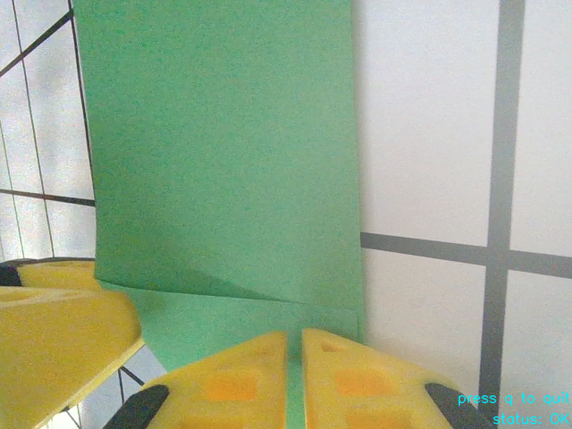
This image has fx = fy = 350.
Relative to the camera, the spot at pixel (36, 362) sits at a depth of 8 centimeters.
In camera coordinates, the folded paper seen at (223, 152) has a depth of 11 centimeters.
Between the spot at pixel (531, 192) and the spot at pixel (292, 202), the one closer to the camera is the spot at pixel (531, 192).
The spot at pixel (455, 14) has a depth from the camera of 7 centimeters.
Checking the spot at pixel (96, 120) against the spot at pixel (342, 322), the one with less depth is the spot at pixel (342, 322).
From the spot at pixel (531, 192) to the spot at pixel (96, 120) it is 15 centimeters.
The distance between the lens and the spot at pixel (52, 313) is 9 centimeters.
